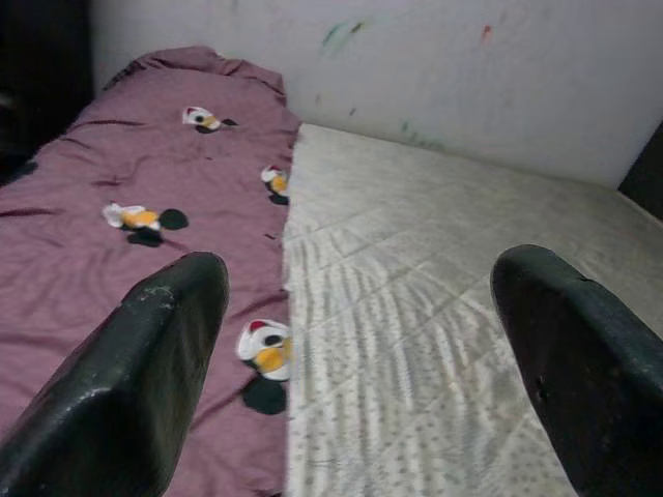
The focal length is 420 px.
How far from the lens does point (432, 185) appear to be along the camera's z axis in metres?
1.19

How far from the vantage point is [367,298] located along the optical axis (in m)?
0.71

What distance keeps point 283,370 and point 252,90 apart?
91.5 cm

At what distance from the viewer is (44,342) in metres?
0.48

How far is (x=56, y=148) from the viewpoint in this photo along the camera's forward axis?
842 mm

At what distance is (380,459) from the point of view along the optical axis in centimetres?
48.0

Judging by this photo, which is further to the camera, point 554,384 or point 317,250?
point 317,250

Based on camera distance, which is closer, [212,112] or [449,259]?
[449,259]

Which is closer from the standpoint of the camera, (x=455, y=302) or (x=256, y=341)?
(x=256, y=341)

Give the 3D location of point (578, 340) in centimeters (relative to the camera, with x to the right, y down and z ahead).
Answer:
(4.0, 1.5, 7.0)

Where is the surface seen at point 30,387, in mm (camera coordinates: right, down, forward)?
(-308, 141, 429)

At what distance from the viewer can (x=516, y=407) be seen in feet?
1.93

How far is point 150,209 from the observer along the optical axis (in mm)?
736

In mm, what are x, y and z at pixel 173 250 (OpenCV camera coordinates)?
(-252, 2, 665)

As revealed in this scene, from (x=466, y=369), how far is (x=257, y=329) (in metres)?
0.31

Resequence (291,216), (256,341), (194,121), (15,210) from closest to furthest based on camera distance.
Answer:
1. (256,341)
2. (15,210)
3. (291,216)
4. (194,121)

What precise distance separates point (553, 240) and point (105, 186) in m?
1.03

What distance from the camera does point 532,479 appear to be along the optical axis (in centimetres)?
50.1

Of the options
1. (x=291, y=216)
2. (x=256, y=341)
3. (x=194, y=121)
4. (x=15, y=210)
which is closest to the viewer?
(x=256, y=341)

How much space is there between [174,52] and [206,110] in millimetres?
255

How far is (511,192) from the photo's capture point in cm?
130.3

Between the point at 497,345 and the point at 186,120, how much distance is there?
2.842 feet
